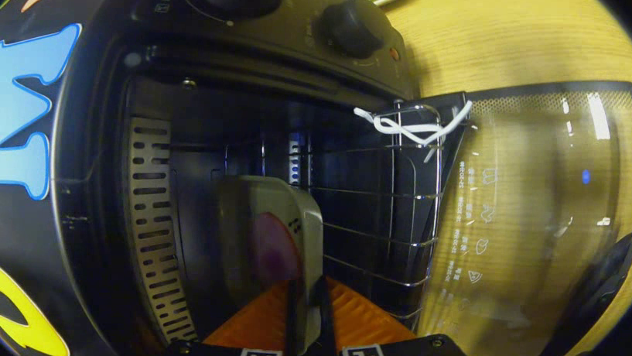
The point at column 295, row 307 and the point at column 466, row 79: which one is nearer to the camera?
point at column 295, row 307
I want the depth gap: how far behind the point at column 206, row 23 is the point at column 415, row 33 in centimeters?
9.7
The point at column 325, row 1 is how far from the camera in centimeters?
9.9
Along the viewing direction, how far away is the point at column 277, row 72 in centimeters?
8.6
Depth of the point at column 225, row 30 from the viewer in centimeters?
6.7
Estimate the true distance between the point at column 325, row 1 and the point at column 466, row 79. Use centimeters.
11.1
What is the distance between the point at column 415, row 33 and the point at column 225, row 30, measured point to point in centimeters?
16.5
